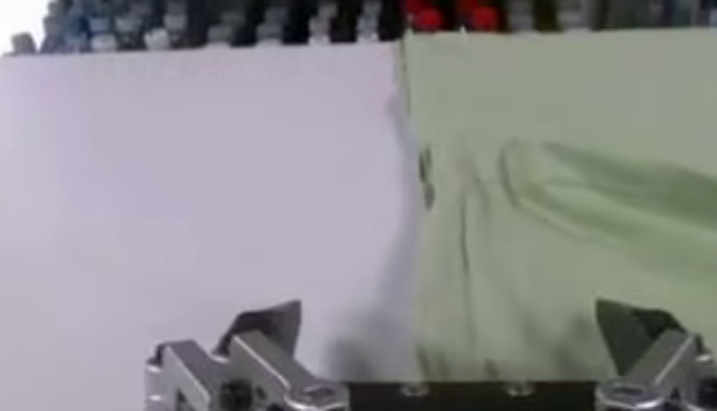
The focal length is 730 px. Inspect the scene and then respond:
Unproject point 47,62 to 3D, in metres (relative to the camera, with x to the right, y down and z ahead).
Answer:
(-0.189, -0.088, 0.449)

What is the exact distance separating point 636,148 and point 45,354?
24.8 centimetres

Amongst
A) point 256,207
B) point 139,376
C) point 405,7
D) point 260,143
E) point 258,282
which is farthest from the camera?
point 405,7

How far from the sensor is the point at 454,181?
0.307 m

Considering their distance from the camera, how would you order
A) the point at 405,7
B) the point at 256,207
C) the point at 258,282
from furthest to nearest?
the point at 405,7 > the point at 256,207 > the point at 258,282

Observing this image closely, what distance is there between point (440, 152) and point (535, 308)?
0.101 meters

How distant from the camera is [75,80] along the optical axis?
0.425 metres

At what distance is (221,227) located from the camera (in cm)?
30.2

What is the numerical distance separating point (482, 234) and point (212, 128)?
6.23 inches

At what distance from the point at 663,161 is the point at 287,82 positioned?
20.3cm

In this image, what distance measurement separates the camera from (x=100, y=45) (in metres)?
1.005

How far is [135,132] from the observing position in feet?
1.214

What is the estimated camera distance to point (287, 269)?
0.278m

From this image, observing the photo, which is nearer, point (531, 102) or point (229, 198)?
point (229, 198)

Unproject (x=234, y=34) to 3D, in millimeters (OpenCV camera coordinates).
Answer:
(-182, -254, 1070)

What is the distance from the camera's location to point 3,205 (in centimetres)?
32.8

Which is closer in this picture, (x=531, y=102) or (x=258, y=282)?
(x=258, y=282)

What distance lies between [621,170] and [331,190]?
12.2 centimetres

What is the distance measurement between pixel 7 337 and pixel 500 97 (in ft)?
0.787

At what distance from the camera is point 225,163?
341 mm

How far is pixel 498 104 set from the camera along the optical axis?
35.8cm

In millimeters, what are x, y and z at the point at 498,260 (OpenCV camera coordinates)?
(52, 20, 267)
